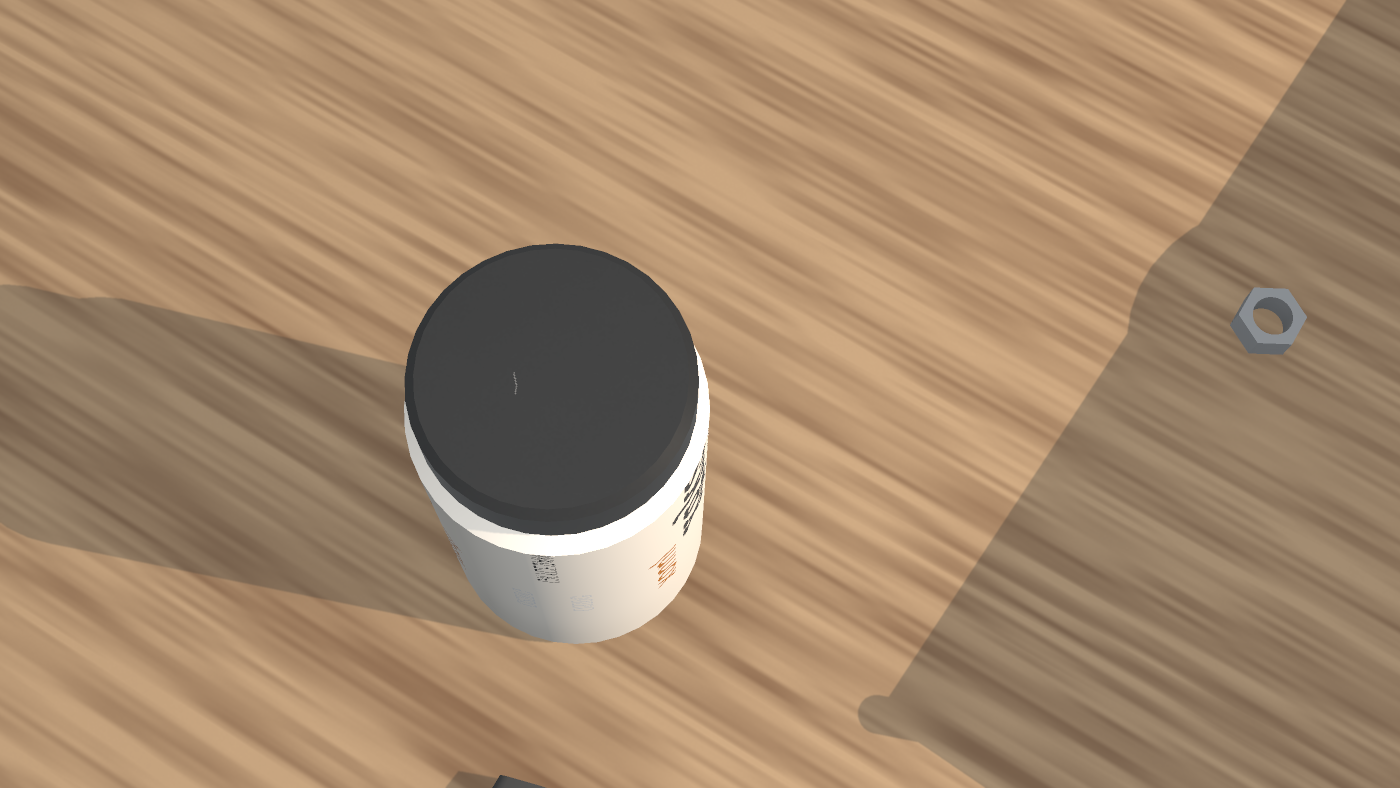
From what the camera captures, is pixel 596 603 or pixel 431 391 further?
pixel 596 603

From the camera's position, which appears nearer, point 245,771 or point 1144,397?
point 245,771

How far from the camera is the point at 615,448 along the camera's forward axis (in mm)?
359

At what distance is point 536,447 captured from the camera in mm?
359

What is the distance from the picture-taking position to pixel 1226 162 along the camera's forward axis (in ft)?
1.688

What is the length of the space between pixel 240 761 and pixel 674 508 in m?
0.150

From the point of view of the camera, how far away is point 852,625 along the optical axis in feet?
1.544

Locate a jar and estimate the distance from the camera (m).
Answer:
[562, 438], 0.359 m

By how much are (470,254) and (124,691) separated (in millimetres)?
146

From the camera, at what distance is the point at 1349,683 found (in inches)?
18.42

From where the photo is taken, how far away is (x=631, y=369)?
36.4 centimetres

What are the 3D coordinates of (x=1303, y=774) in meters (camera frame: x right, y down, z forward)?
(0.152, 0.096, 0.460)

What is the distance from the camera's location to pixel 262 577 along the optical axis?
0.472m

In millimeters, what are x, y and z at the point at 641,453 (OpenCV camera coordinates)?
(-12, 12, 359)

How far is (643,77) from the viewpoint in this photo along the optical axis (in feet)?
1.707

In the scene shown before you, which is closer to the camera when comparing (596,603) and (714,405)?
(596,603)

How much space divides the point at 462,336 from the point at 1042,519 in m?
0.185
